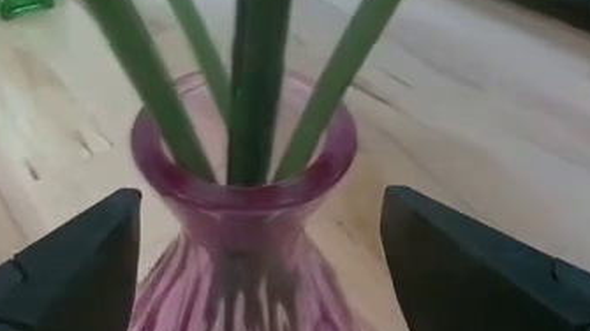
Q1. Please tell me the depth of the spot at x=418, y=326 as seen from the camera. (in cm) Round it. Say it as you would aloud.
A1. Ten centimetres.

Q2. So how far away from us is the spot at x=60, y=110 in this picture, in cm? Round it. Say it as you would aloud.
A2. Twenty-seven centimetres.

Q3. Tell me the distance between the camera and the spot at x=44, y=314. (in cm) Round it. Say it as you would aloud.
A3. Six centimetres.

